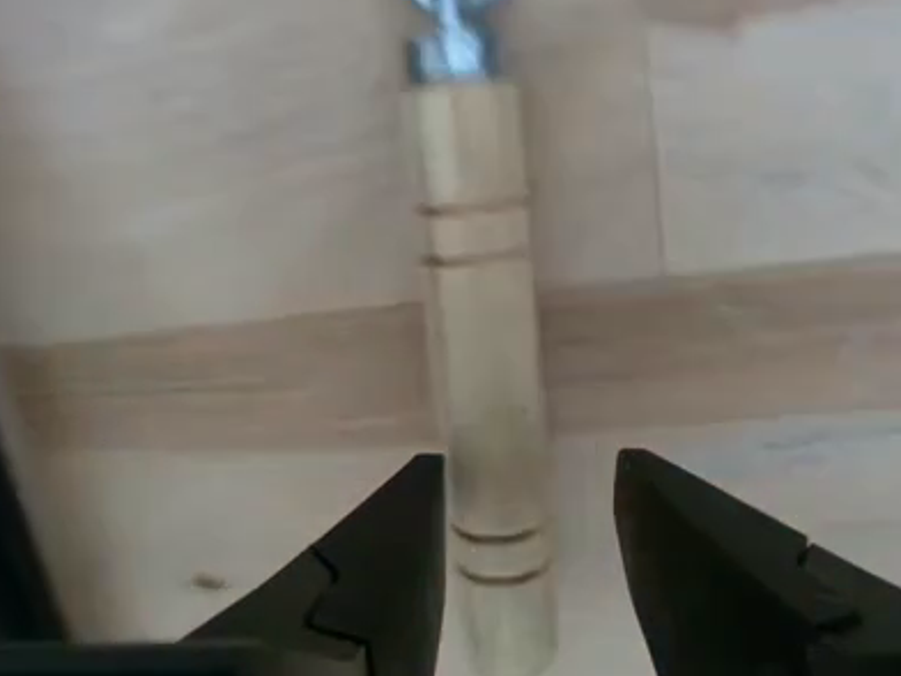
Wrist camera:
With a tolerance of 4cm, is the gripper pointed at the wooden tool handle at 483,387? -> yes
